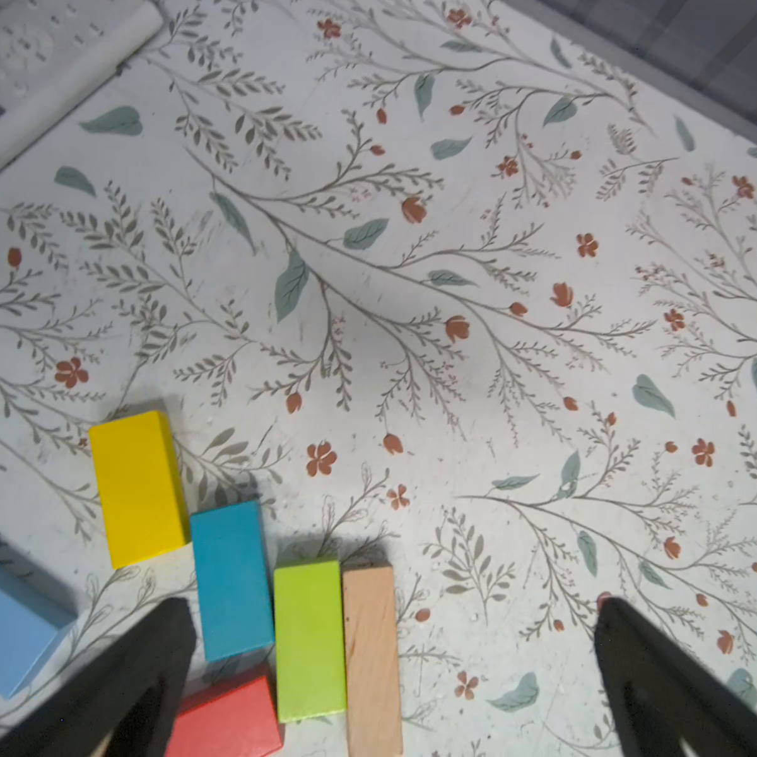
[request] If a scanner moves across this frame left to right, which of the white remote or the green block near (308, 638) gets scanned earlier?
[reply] the white remote
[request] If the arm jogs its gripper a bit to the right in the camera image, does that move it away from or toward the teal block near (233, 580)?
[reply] away from
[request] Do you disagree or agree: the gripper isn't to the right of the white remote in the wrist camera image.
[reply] disagree
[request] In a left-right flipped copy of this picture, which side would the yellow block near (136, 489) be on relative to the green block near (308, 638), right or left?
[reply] right
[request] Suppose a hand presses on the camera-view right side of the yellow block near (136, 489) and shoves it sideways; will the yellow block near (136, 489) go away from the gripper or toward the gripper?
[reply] away from the gripper
